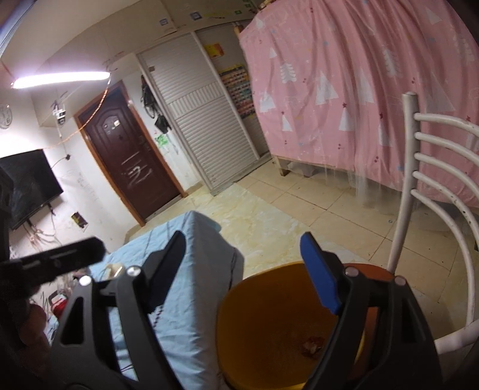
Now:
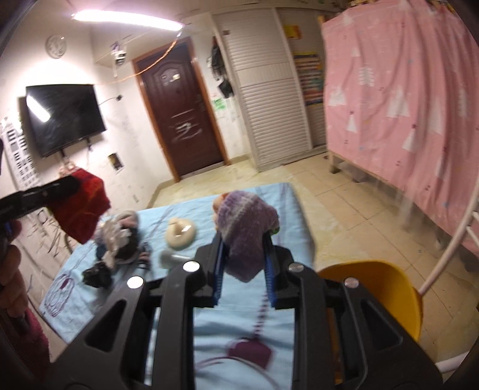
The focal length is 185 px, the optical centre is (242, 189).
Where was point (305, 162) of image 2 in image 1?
[255, 173]
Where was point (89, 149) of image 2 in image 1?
[52, 213]
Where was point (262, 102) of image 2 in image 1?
[199, 128]
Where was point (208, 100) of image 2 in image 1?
[151, 139]
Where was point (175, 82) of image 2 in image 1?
[117, 128]
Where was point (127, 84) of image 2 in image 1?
[74, 141]
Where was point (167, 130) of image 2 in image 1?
[120, 177]
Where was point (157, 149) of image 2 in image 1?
[115, 198]
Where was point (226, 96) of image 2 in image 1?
[164, 131]
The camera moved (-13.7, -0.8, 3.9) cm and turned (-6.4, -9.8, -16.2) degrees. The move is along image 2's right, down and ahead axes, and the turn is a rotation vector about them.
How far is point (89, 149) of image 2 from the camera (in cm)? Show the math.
Same point in image 1: (52, 213)
Lens distortion: too large to triangulate
Depth ≈ 119.5 cm
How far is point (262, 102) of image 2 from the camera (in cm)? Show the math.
Same point in image 1: (199, 128)
Lens distortion: too large to triangulate
Depth ≈ 187.1 cm
